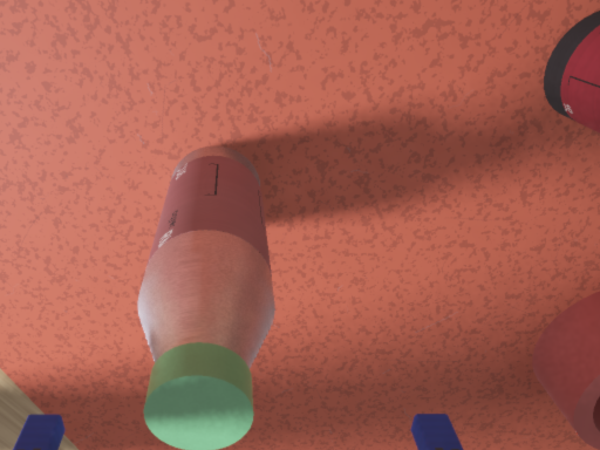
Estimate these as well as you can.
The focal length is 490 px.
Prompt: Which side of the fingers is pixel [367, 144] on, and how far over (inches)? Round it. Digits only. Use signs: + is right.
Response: 3

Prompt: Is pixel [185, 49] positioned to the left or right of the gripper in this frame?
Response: left

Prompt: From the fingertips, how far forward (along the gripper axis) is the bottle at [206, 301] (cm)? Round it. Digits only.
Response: 3

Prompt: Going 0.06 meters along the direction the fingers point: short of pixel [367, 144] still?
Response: yes

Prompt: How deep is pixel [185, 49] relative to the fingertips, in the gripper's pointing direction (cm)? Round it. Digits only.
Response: 16

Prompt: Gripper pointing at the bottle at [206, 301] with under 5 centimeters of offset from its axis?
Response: yes

